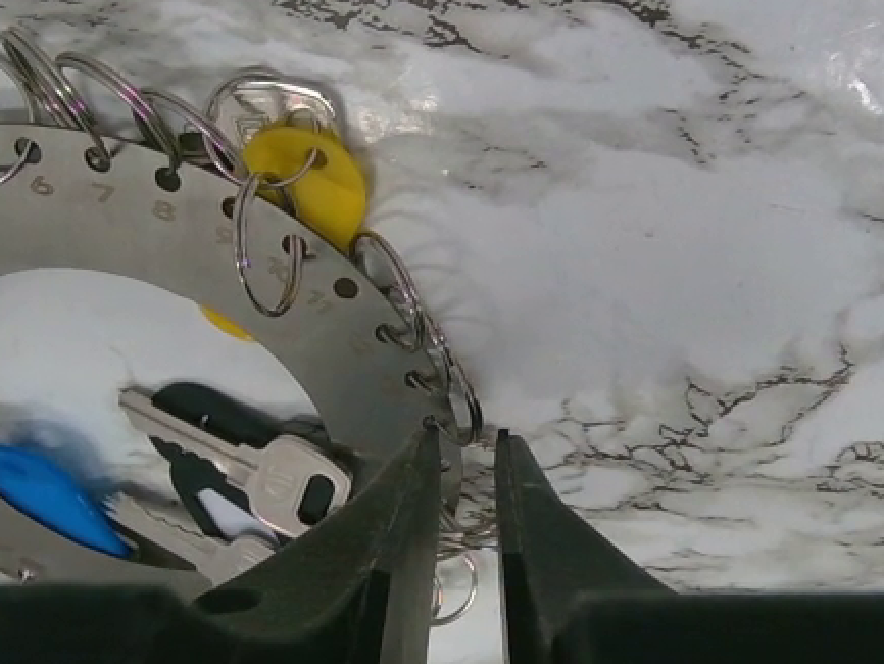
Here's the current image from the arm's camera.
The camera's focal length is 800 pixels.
Q: Which way should the wrist camera pan, right or left, to push the silver key seen at 276,475 out of the image soonest?
A) left
B) right
A: B) right
Q: Viewing this photo on a small screen that starts at the top and scrolls down, which of the silver key seen at 276,475 or the yellow key seen at 329,197 comes into view last?
A) the yellow key
B) the silver key
A: B) the silver key
